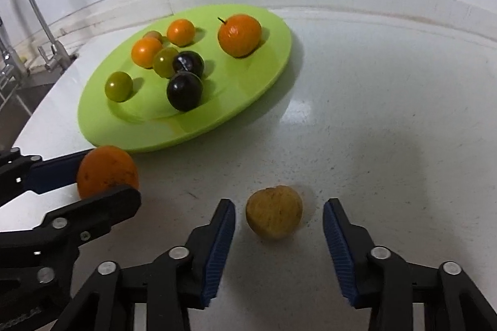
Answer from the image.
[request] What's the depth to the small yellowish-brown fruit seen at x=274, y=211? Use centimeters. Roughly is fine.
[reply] 11
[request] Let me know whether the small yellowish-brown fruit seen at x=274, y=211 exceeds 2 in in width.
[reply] no
